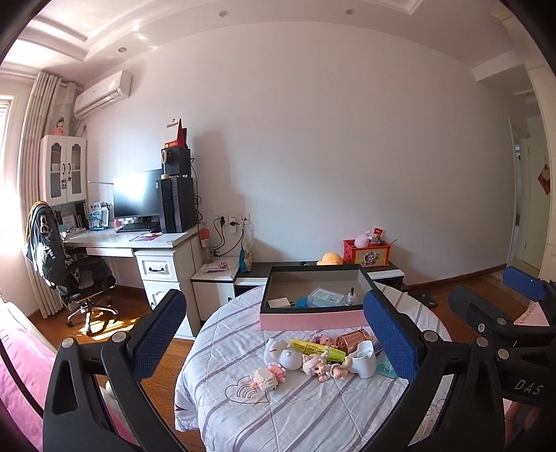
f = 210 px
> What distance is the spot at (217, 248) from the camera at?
Depth: 167.3 centimetres.
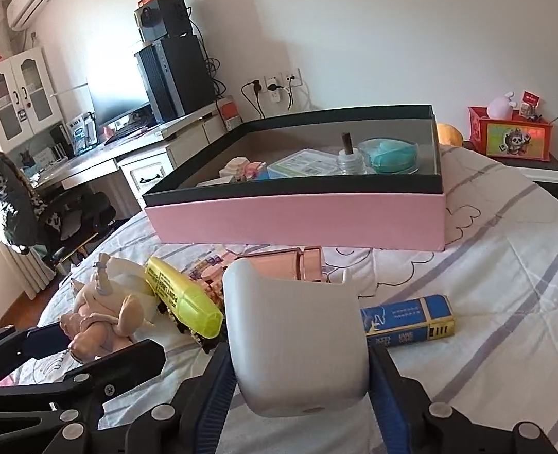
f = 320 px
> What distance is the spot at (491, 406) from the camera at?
Depth: 10.4 centimetres.
